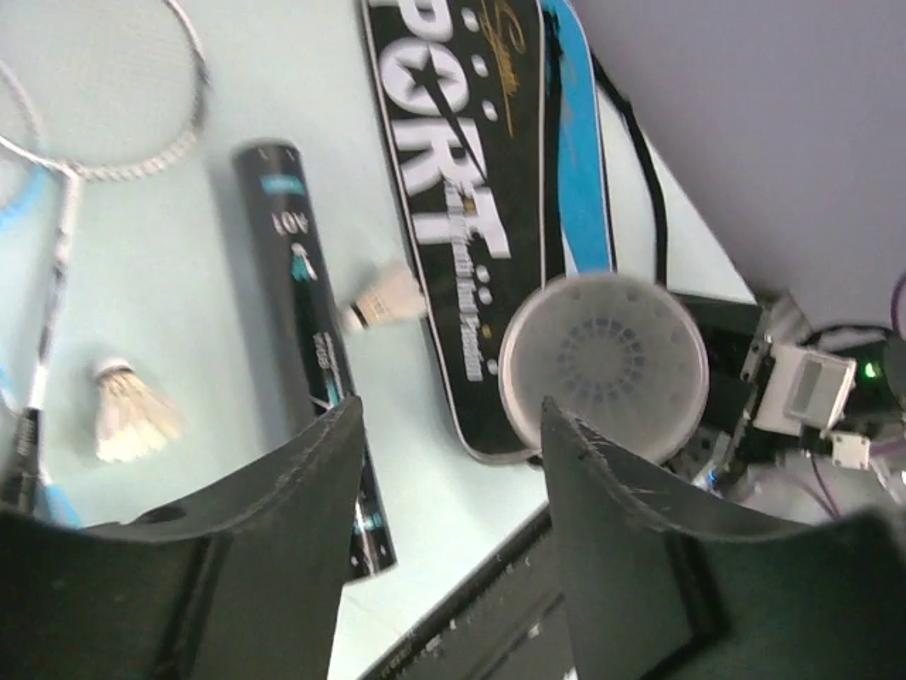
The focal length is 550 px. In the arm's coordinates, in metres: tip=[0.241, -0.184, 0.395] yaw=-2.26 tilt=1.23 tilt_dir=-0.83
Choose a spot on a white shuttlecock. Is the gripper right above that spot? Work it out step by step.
White shuttlecock: at (136, 421)
Spot straight below the gripper: (293, 491)
Offset right in the picture ≈ -0.127 m
Offset up in the picture ≈ 0.047 m
Picture right, in the arm's axes = (cos(yaw), sin(yaw)) = (cos(-2.26), sin(-2.26)) = (-0.636, -0.772)
Picture up, in the arm's axes = (-sin(yaw), cos(yaw)) = (0.772, -0.636)
Move = offset right · picture right + offset up · picture up = -0.127 · (-0.636, -0.772) + 0.047 · (0.772, -0.636) = (0.117, 0.068) m
New position = tip + move = (0.241, -0.184) + (0.117, 0.068) = (0.358, -0.116) m
Distance to move = √(0.117² + 0.068²) = 0.135 m
Lined up (within 0.02 m)? 0.135 ≥ 0.02, so no
